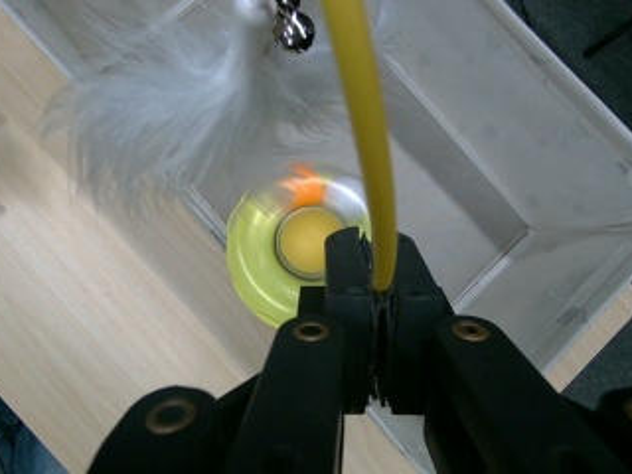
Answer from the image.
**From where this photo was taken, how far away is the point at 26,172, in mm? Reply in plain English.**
Measured from the camera, the point at 26,172 is 466 mm away.

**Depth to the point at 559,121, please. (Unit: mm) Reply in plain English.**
From the viewpoint of this photo, the point at 559,121 is 355 mm away.

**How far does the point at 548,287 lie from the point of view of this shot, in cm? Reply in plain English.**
From the viewpoint of this photo, the point at 548,287 is 36.9 cm away.

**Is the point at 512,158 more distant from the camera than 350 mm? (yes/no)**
yes

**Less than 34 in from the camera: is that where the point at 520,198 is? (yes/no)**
yes

